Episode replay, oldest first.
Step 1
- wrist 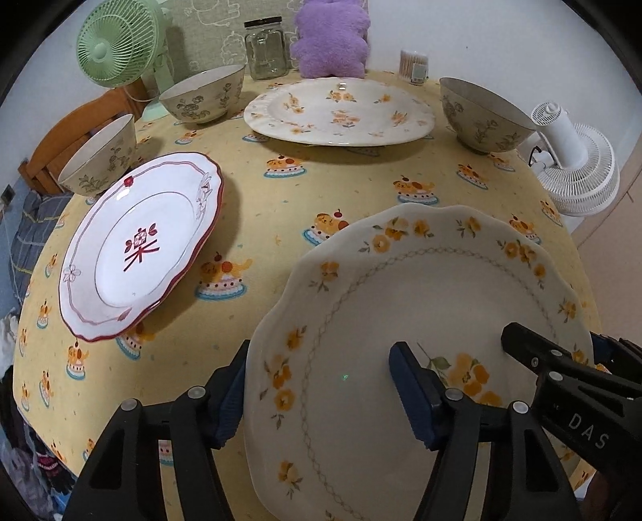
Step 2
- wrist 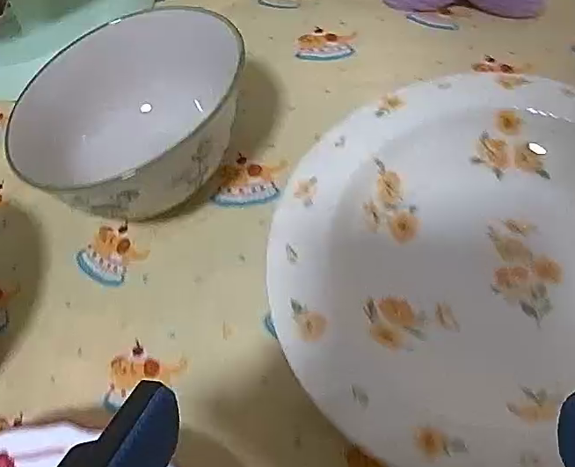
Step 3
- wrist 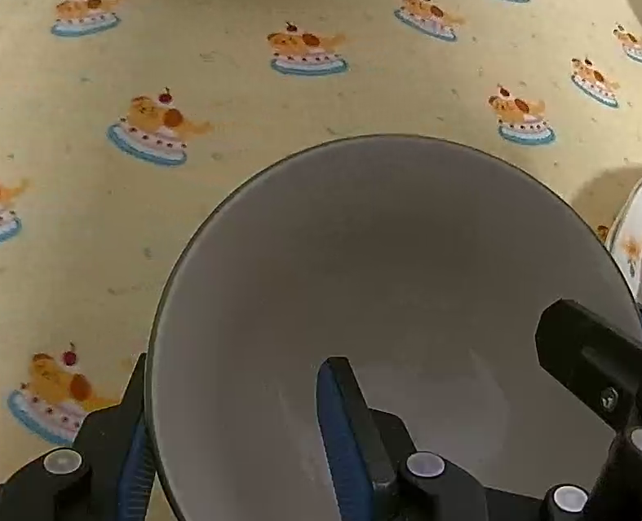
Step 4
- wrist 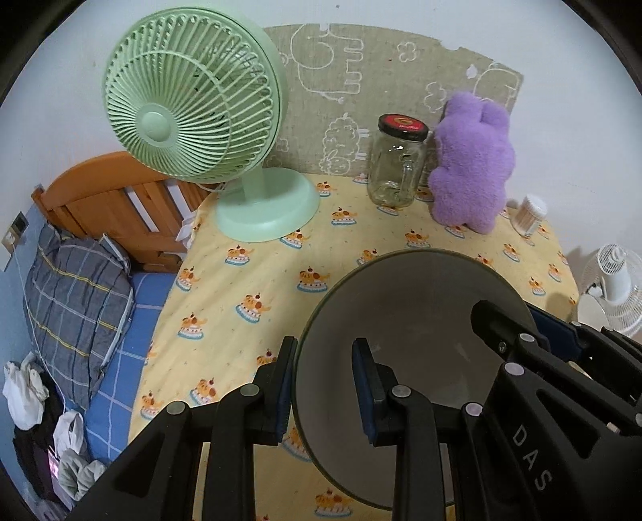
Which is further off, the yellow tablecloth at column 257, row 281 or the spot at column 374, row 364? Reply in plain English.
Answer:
Of the yellow tablecloth at column 257, row 281 and the spot at column 374, row 364, the one farther from the camera is the yellow tablecloth at column 257, row 281.
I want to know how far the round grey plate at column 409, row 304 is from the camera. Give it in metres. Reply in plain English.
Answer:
The round grey plate at column 409, row 304 appears at a camera distance of 0.128 meters.
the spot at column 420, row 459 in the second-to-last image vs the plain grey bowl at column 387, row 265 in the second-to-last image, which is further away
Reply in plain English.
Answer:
Seen from the camera, of the spot at column 420, row 459 in the second-to-last image and the plain grey bowl at column 387, row 265 in the second-to-last image the further one is the plain grey bowl at column 387, row 265 in the second-to-last image.
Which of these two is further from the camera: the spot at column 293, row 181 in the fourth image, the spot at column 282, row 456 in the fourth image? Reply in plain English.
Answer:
Between the spot at column 282, row 456 in the fourth image and the spot at column 293, row 181 in the fourth image, the one that lies farther from the camera is the spot at column 293, row 181 in the fourth image.
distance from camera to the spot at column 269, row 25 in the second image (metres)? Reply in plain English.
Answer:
Looking through the camera, the spot at column 269, row 25 in the second image is about 0.363 meters away.
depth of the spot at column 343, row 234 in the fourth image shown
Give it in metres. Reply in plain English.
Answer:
By my estimate, the spot at column 343, row 234 in the fourth image shown is 0.347 meters from the camera.
